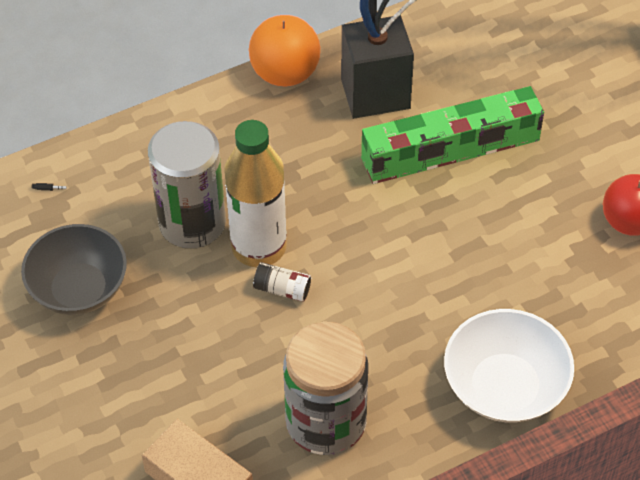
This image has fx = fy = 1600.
Query: So how far away from us is the box at column 451, row 134 in this picture? Round it. Say it as you would aloud.
Result: One hundred fifty-eight centimetres
Query: Tell me how far into the scene the battery at column 282, row 282 sits, measured from the camera. Round it. Say it as you would aloud.
Result: One hundred fifty-one centimetres
Query: distance camera the bowl at column 509, row 365
Round it. Say it as you would aloud.
Result: One hundred forty-seven centimetres
Query: What's the camera's distance to the bottle at column 255, row 197? Round it. Say it as you would aloud.
Result: One hundred forty-five centimetres
